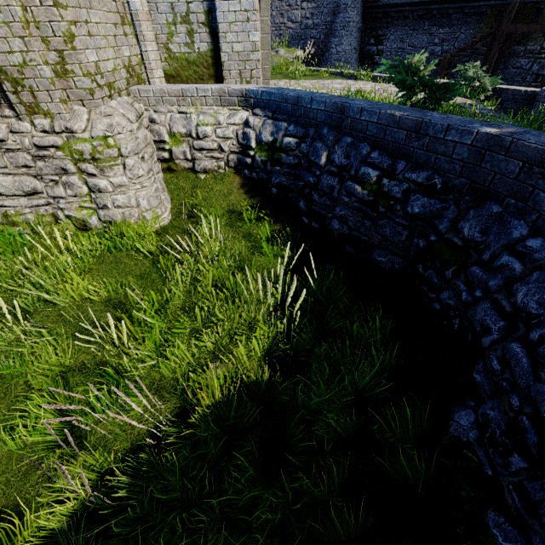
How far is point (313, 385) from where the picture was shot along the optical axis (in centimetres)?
352

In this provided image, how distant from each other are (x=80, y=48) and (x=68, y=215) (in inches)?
131

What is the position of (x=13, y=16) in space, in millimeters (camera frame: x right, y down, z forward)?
(-4148, -4094, 4359)

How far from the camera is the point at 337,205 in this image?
491 centimetres

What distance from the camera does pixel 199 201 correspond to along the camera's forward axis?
6.79m

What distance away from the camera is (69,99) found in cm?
527

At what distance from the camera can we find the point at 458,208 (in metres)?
3.54

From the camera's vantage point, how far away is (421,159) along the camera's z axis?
3855 mm

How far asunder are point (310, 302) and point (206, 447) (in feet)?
7.72

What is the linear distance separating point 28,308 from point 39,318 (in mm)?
249

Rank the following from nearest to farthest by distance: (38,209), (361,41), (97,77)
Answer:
(97,77), (38,209), (361,41)

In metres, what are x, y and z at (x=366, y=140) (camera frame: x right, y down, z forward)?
(1.54, -2.15, 4.45)

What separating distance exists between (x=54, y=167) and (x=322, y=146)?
218 inches

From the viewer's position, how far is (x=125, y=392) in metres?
3.59

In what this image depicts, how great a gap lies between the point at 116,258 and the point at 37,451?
3.57m

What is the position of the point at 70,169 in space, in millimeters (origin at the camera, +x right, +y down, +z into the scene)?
(-4244, -2171, 5719)

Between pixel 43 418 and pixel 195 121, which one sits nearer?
pixel 43 418

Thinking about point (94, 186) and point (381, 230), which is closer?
point (381, 230)

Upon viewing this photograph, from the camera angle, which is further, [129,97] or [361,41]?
[361,41]

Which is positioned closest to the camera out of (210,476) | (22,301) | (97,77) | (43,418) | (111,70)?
(210,476)

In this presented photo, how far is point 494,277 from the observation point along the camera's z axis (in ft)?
9.62

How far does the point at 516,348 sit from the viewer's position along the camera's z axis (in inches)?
95.4

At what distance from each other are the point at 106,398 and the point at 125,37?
7696mm
